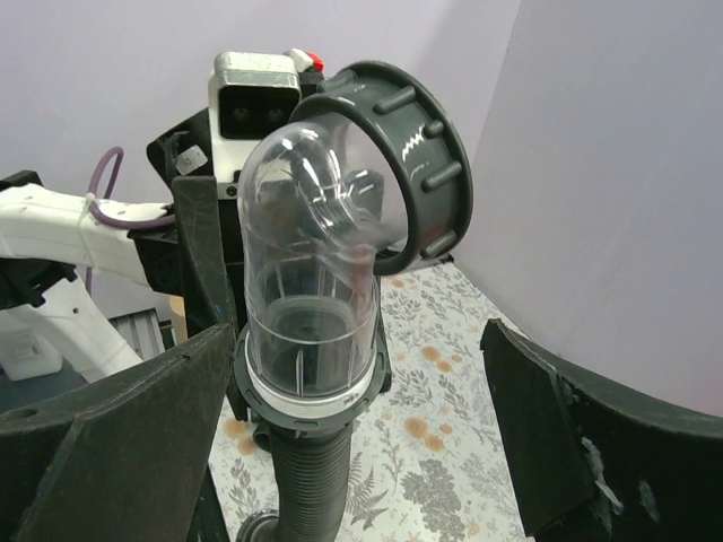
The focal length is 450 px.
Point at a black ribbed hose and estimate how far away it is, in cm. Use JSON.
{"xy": [310, 465], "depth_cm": 23.8}
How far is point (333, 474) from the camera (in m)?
0.252
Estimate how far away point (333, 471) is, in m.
0.251
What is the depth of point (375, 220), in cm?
12.5
